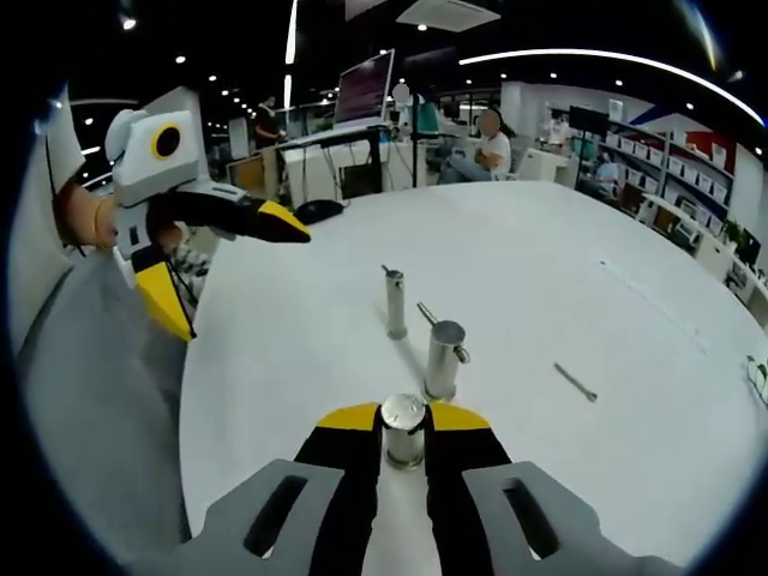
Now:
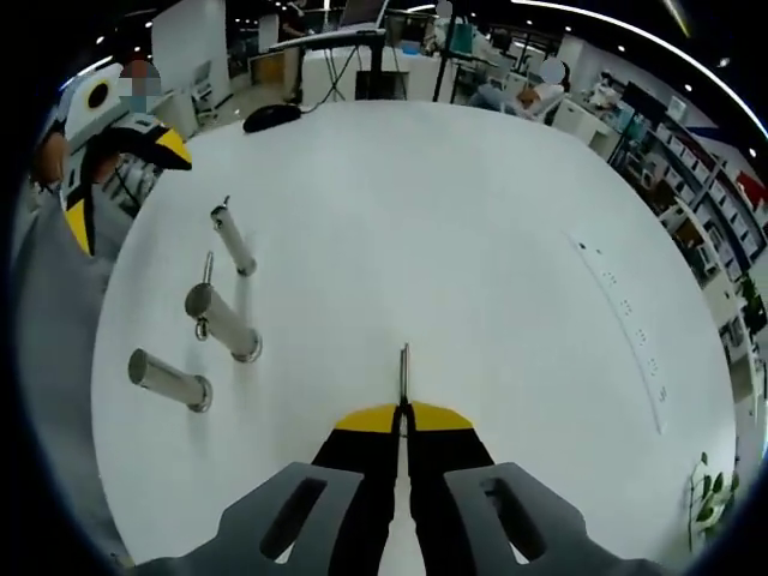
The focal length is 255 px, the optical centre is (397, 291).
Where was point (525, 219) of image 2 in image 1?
[560, 257]
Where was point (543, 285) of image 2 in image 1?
[593, 295]
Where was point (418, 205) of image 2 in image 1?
[493, 266]
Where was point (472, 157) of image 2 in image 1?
[500, 224]
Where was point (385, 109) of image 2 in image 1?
[405, 197]
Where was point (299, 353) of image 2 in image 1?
[481, 383]
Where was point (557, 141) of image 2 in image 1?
[542, 190]
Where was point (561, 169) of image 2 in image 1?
[558, 213]
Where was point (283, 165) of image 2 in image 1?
[360, 251]
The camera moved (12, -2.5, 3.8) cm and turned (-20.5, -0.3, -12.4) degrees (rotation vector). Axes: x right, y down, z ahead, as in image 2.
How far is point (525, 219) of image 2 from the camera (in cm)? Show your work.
In image 1: (560, 257)
Lens distortion: too large to triangulate
Estimated depth ≈ 26.3 cm
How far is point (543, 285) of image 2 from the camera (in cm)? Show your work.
In image 1: (593, 295)
Lens distortion: too large to triangulate
Estimated depth ≈ 21.3 cm
